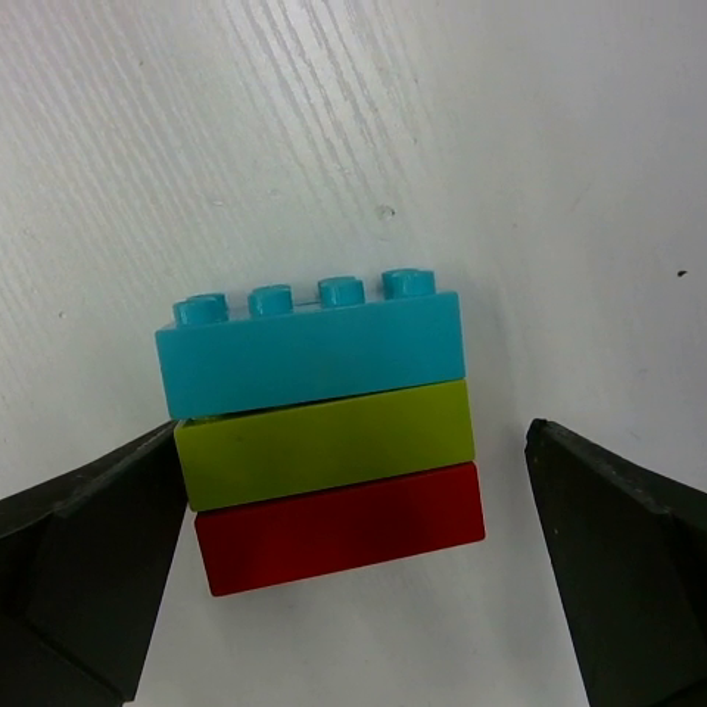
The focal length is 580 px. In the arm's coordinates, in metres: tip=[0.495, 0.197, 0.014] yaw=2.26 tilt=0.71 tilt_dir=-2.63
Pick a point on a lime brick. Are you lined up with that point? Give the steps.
Lime brick: at (326, 439)
Where the gripper would land if lowered vertically: (357, 432)
Error right in the picture ≈ -0.010 m
Error up in the picture ≈ 0.005 m
Picture right, in the arm's axes = (cos(yaw), sin(yaw)) = (cos(2.26), sin(2.26)) = (-0.636, 0.772)
Picture up, in the arm's axes = (-sin(yaw), cos(yaw)) = (-0.772, -0.636)
Move = error right × picture right + error up × picture up = -0.010 × (-0.636, 0.772) + 0.005 × (-0.772, -0.636) = (0.003, -0.011) m
Goal = tip + move = (0.495, 0.197) + (0.003, -0.011) = (0.498, 0.186) m
Distance to move = √(0.003² + (-0.011)²) = 0.011 m
Lined up (within 0.02 m)? 0.011 < 0.02, so yes
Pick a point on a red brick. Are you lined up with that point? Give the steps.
Red brick: at (340, 528)
Where the gripper would land if lowered vertically: (357, 432)
Error right in the picture ≈ -0.007 m
Error up in the picture ≈ -0.015 m
Picture right, in the arm's axes = (cos(yaw), sin(yaw)) = (cos(2.26), sin(2.26)) = (-0.636, 0.772)
Picture up, in the arm's axes = (-sin(yaw), cos(yaw)) = (-0.772, -0.636)
Move = error right × picture right + error up × picture up = -0.007 × (-0.636, 0.772) + (-0.015) × (-0.772, -0.636) = (0.016, 0.004) m
Goal = tip + move = (0.495, 0.197) + (0.016, 0.004) = (0.511, 0.201) m
Distance to move = √(0.016² + 0.004²) = 0.016 m
Lined up (within 0.02 m)? 0.016 < 0.02, so yes
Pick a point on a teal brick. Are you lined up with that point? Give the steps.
Teal brick: at (311, 352)
Where the gripper would land if lowered vertically: (357, 432)
Error right in the picture ≈ -0.013 m
Error up in the picture ≈ 0.024 m
Picture right, in the arm's axes = (cos(yaw), sin(yaw)) = (cos(2.26), sin(2.26)) = (-0.636, 0.772)
Picture up, in the arm's axes = (-sin(yaw), cos(yaw)) = (-0.772, -0.636)
Move = error right × picture right + error up × picture up = -0.013 × (-0.636, 0.772) + 0.024 × (-0.772, -0.636) = (-0.010, -0.025) m
Goal = tip + move = (0.495, 0.197) + (-0.010, -0.025) = (0.485, 0.172) m
Distance to move = √((-0.010)² + (-0.025)²) = 0.027 m
Lined up (within 0.02 m)? 0.027 ≥ 0.02, so no
